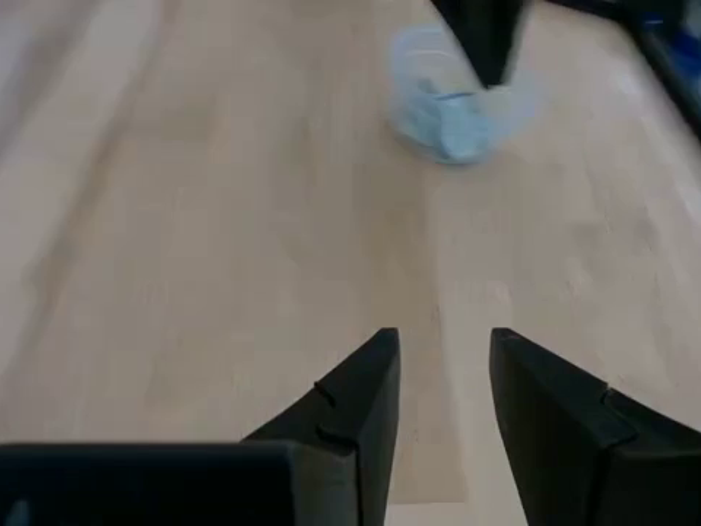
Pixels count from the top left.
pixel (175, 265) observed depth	24.8 centimetres.
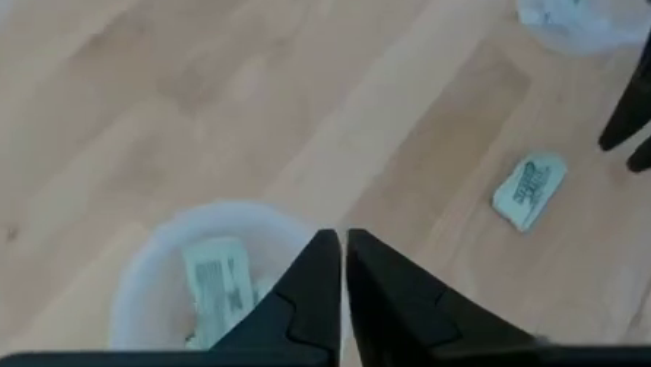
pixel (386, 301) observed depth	7.5 centimetres.
